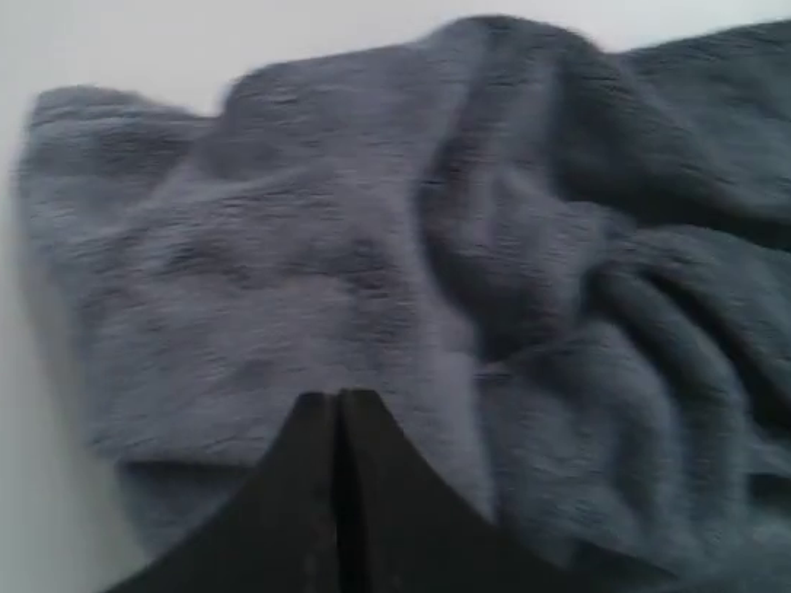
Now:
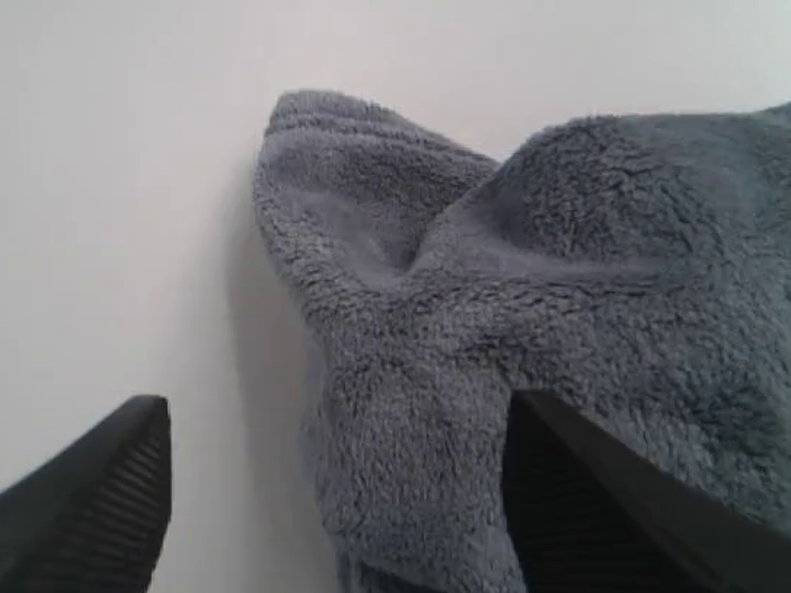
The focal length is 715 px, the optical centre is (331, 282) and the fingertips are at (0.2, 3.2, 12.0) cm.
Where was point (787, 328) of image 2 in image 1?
[391, 193]
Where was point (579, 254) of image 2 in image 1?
[258, 173]
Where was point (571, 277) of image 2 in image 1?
[245, 191]
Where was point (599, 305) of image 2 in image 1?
[259, 206]
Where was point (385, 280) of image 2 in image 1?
[109, 229]
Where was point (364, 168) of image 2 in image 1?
[113, 147]
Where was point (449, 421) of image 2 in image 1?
[161, 325]
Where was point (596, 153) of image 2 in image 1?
[266, 93]
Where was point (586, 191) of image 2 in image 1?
[260, 124]
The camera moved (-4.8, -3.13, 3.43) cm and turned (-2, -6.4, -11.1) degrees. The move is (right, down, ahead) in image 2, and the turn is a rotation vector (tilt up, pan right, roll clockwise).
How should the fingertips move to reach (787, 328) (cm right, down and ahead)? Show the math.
Match in image 1: (391, 193)
Lens distortion: small
Without the rotation = (391, 193) rotated by (2, 6.4, 11.1) degrees = (491, 187)
Disparity in x = 491 − 787 = -296 px
Pixels from centre = 491 − 331 = 160 px
Depth = (focal length × move right − pixels from centre × move ahead) ÷ disparity = (715 × (-4.8) − 160 × 3.43) ÷ (-296) = (-3432 − 548.8) ÷ (-296) = -3980.8 ÷ (-296) = 13.4 cm
Right of the camera ≈ 8.4 cm
Down from the camera ≈ 0.9 cm
From the fingertips = (right, down, depth) − fingertips = (8.4, 0.9, 13.4) − (0.2, 3.2, 12.0) = (8.2, -2.3, 1.4) cm
Is that point where the fingertips would close? no
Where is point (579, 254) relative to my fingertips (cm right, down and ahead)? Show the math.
Match in image 1: (258, 173)
Lens distortion: small
Without the rotation = (258, 173) rotated by (2, 6.4, 11.1) degrees = (362, 144)
Disparity in x = 362 − 579 = -217 px
Pixels from centre = 362 − 331 = 31 px
Depth = (focal length × move right − pixels from centre × move ahead) ÷ disparity = (715 × (-4.8) − 31 × 3.43) ÷ (-217) = (-3432 − 106.33) ÷ (-217) = -3538.33 ÷ (-217) = 16.3 cm
Right of the camera = (x − centre x) × depth ÷ focal length = (579 − 331) × 16.3 ÷ 715 = 5.7 cm
Down from the camera = (y − centre y) × depth ÷ focal length = (254 − 282) × 16.3 ÷ 715 = -0.6 cm
From the fingertips = (right, down, depth) − fingertips = (5.7, -0.6, 16.3) − (0.2, 3.2, 12.0) = (5.5, -3.8, 4.3) cm
Is that point where the fingertips would close? no
